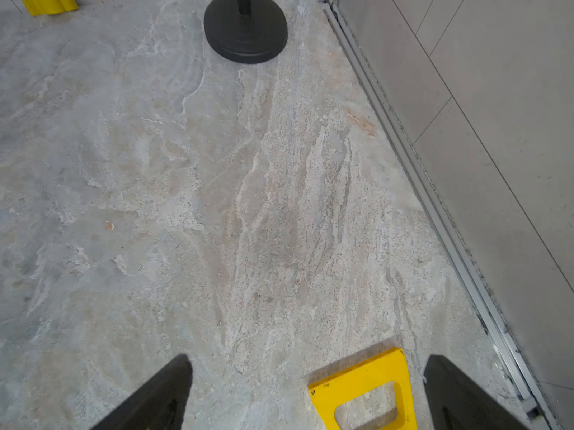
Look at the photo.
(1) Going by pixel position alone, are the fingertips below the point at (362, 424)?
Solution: No.
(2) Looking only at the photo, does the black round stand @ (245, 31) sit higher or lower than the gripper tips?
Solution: Higher.
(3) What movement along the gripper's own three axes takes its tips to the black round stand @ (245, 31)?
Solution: 9.1 centimetres left, 16.3 centimetres up and 34.9 centimetres forward.
